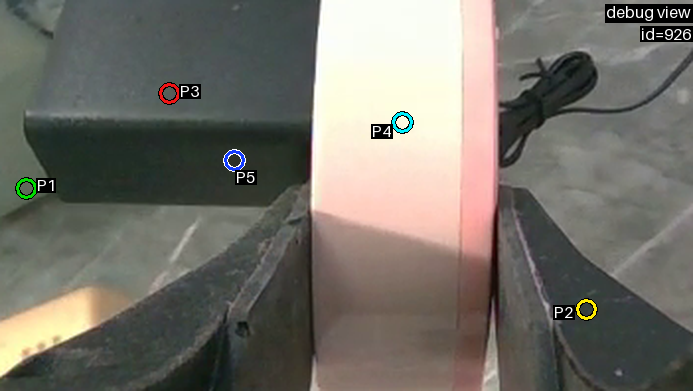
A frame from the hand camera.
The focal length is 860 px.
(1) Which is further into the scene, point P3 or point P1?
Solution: point P1
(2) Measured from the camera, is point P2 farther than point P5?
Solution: No.
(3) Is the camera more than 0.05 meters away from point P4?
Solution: Yes.
